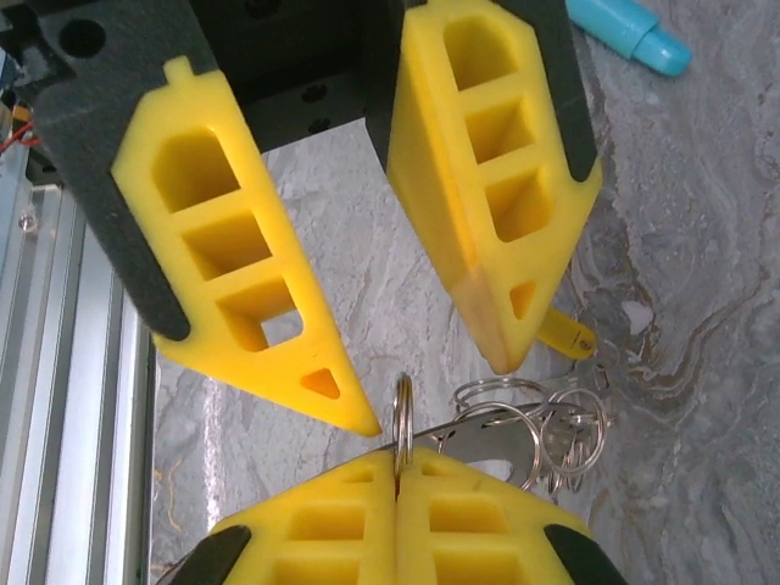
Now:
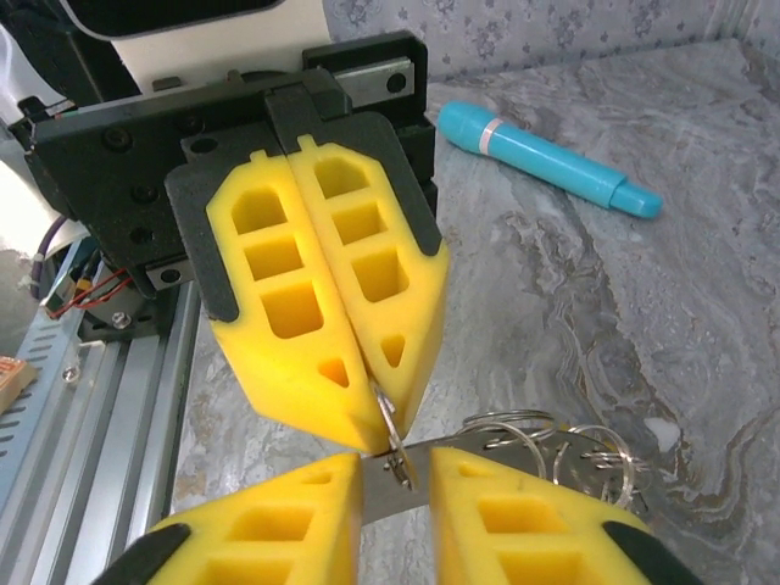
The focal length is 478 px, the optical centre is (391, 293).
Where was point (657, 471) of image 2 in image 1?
[624, 351]
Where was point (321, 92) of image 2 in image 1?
moved
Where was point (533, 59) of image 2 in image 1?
out of view
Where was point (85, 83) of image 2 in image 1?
out of view
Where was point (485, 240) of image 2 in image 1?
hidden
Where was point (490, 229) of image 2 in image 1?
hidden
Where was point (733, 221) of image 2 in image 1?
[761, 86]
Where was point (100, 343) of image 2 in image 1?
[55, 187]
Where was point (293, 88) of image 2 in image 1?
moved
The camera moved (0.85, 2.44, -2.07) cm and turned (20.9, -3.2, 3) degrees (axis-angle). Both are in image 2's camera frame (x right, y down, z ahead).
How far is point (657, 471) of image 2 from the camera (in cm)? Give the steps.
Same point in image 1: (624, 351)
Lens distortion: small
Corrected for the turn = (624, 351) rotated by (-20.9, 3.2, -3) degrees = (697, 535)
Parallax in y = 535 - 471 = 64 px
Pixels from centre = 535 - 293 = 242 px
Depth = (focal length * move down - pixels from centre * move ahead) / parallax = (478 * 2.44 - 242 * (-2.07)) / 64 = (1166.32 - (-500.94)) / 64 = 1667.26 / 64 = 26.1 cm
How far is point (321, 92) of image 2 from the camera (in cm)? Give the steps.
Same point in image 1: it moved, so can't triangulate
Estimated depth ~ 11.7 cm
